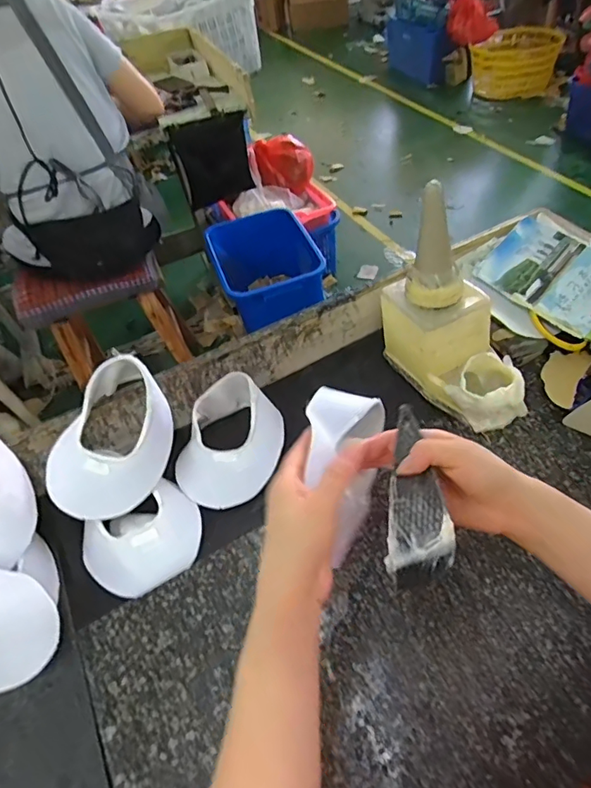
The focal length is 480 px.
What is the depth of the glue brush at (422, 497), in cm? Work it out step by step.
Opposite edges: (409, 405), (398, 587)
Actual span parallel to the image plane ≈ 14.2 cm
Span in pixels = √((409 − 398)² + (587 − 405)²) = 182 px
Distance = focal length × actual span / span in pixels = 480 × 14.2 / 182 = 37.5 cm
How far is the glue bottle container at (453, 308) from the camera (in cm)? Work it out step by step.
Opposite edges: (427, 184), (525, 416)
Actual span parallel to the image plane ≈ 30.6 cm
Span in pixels = √((525 − 427)² + (416 − 184)²) = 252 px
Distance = focal length × actual span / span in pixels = 480 × 30.6 / 252 = 58.3 cm
